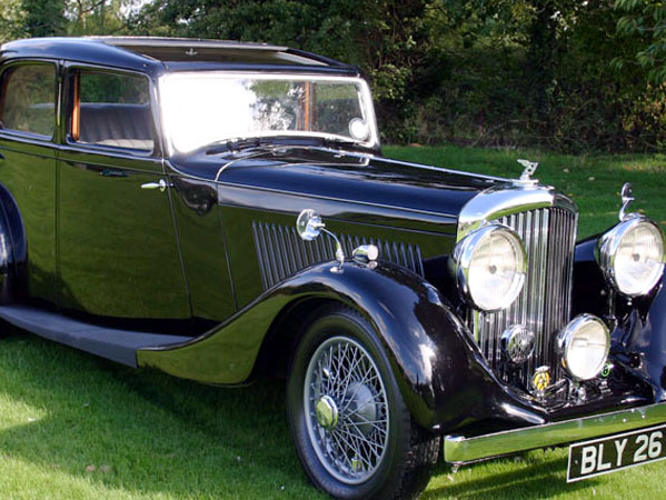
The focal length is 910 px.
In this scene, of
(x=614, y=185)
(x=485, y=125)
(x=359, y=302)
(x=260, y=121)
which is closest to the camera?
(x=359, y=302)

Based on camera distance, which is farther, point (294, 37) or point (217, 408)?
point (294, 37)

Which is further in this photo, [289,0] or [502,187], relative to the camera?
[289,0]

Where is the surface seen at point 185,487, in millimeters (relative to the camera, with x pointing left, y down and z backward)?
(600, 964, -3696)

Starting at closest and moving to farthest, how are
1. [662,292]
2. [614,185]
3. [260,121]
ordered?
[662,292]
[260,121]
[614,185]

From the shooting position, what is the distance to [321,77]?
523cm

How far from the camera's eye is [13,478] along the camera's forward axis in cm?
372

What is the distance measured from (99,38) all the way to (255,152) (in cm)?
139

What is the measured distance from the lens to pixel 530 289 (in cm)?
384

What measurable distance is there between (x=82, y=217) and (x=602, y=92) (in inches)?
546

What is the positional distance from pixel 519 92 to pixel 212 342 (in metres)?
15.2

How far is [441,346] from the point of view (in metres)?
3.28

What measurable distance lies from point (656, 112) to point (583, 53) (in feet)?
5.64

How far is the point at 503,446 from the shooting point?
10.4 feet

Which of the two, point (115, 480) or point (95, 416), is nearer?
point (115, 480)

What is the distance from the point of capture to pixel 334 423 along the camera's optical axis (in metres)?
3.59

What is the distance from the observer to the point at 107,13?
1227 inches

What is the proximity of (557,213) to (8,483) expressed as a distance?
253 cm

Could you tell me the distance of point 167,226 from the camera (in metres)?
4.65

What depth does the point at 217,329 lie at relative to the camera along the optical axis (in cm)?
400

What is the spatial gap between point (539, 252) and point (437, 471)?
1.06 metres

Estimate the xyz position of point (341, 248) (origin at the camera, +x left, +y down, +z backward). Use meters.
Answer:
(-0.04, -0.01, -4.02)

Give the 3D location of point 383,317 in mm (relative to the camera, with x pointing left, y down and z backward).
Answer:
(-182, 245, -3317)
